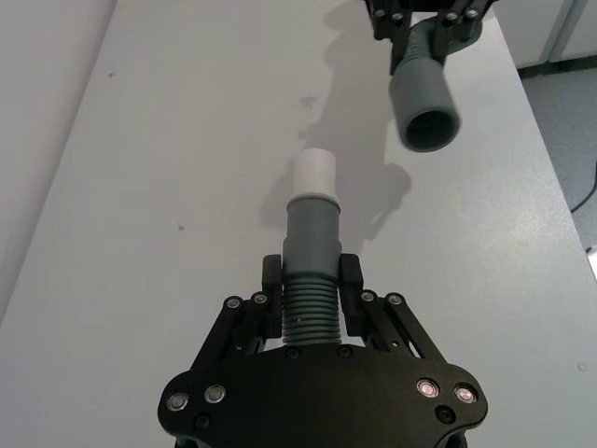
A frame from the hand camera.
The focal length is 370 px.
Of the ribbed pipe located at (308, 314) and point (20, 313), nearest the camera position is the ribbed pipe located at (308, 314).
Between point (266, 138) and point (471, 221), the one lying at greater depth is point (266, 138).
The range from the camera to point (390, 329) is 12.7 centimetres.
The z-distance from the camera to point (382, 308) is 13.9 centimetres.
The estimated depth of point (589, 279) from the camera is 25.8 centimetres.
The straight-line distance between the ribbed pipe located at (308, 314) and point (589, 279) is 23.3 centimetres.
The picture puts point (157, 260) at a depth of 33.3 centimetres.
